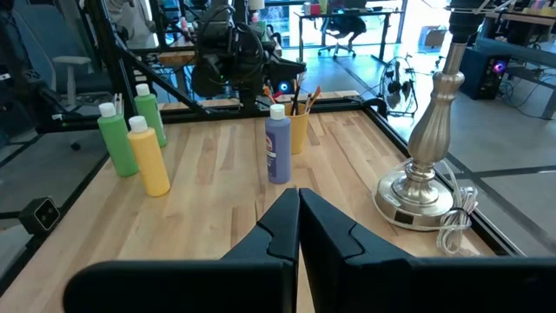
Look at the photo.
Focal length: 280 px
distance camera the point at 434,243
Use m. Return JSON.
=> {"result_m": 0.44}
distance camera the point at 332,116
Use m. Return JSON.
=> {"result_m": 0.88}
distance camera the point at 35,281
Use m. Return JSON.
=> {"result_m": 0.41}
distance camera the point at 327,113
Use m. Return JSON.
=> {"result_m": 0.90}
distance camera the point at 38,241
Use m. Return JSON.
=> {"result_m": 0.47}
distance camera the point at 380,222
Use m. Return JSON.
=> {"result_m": 0.49}
